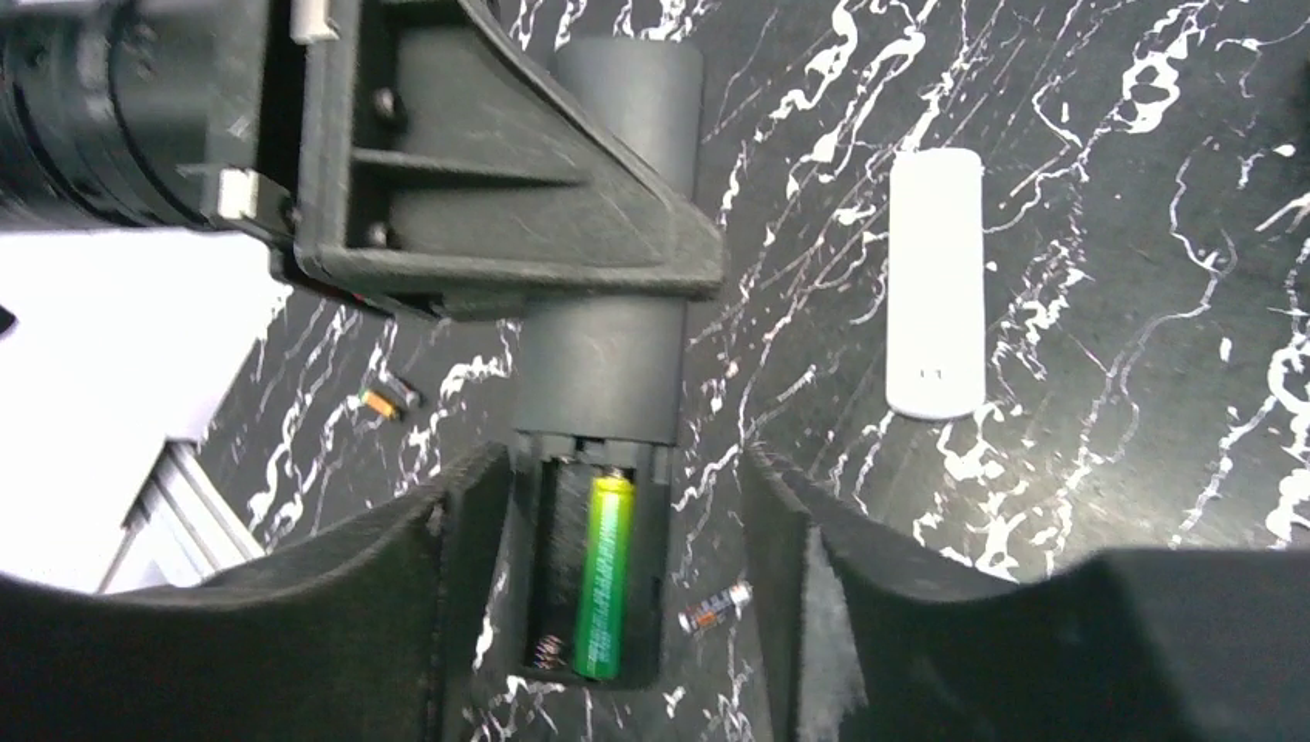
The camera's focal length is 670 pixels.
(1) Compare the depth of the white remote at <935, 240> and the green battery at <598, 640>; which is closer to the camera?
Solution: The green battery.
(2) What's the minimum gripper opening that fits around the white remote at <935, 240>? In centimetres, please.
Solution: 4.4 centimetres.
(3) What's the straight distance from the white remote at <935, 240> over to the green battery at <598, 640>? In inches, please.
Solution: 11.1 inches.
